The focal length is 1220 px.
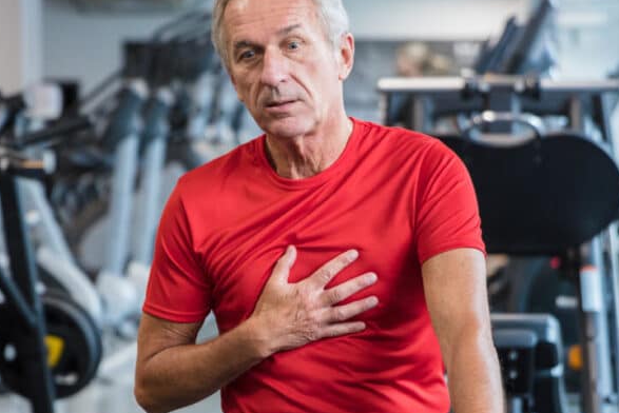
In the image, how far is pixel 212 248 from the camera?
177 centimetres

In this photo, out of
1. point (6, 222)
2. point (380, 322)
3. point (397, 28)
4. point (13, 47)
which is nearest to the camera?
point (380, 322)

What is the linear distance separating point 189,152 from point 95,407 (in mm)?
2672

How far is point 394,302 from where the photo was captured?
67.1 inches

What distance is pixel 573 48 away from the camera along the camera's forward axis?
16.5 meters

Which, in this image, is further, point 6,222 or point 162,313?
point 6,222

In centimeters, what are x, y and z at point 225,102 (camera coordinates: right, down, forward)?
(-59, -73, 856)

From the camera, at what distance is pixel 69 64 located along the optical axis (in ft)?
47.5

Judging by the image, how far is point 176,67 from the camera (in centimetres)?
847

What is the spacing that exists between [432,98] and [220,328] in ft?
5.42

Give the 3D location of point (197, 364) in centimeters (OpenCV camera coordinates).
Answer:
(-16, 22, 171)

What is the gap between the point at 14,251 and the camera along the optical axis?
445cm

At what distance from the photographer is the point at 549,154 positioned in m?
2.96

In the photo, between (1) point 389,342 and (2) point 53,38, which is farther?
(2) point 53,38

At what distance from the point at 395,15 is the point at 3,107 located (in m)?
9.14

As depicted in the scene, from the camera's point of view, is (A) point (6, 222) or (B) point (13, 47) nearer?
(A) point (6, 222)

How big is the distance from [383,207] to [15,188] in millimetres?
2930

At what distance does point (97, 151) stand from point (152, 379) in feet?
16.4

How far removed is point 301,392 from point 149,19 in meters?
13.2

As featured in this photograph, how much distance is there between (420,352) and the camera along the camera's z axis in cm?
173

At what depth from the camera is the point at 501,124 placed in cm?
385

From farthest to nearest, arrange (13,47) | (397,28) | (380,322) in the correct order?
(397,28), (13,47), (380,322)

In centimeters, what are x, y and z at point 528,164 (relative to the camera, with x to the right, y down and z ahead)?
(54, -10, 299)
